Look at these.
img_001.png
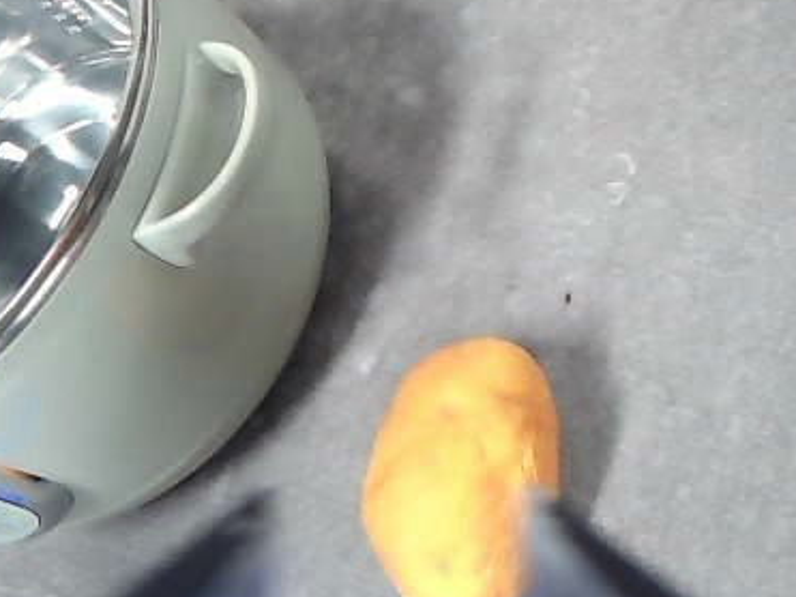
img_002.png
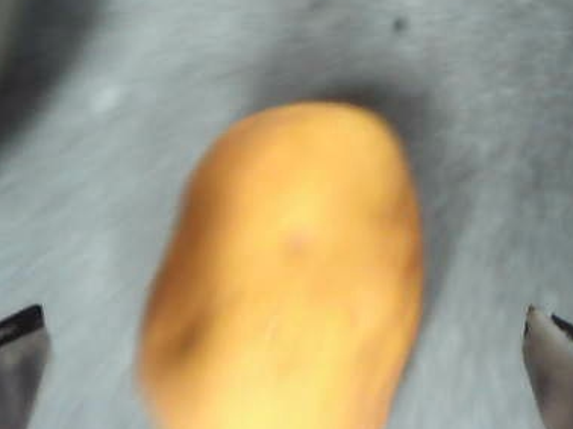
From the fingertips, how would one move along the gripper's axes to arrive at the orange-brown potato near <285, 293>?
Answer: Left 0.0 inches / up 0.2 inches / forward 0.1 inches
